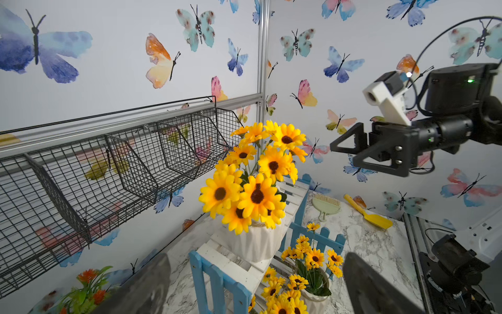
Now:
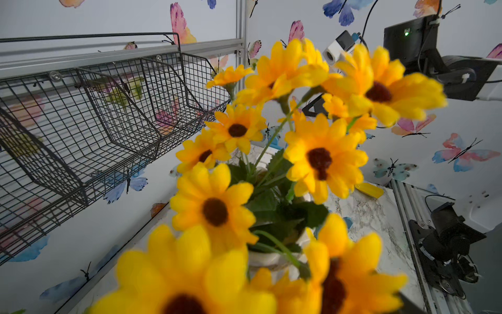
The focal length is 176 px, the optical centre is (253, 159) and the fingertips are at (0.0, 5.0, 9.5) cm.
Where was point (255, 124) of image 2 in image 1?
[250, 152]
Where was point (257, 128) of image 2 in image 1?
[251, 154]
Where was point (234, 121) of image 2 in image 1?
[242, 151]
